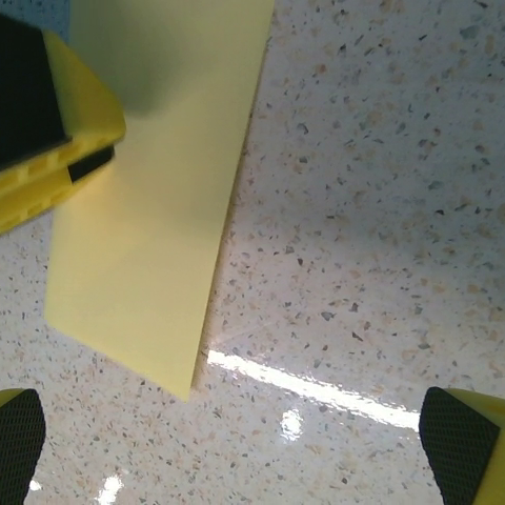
Q: How far should the end effector advance along its axis to be level with the yellow paper sheet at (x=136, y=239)?
A: 9.8 centimeters.
Q: You're trying to reach the yellow paper sheet. Move left or right?
A: Left.
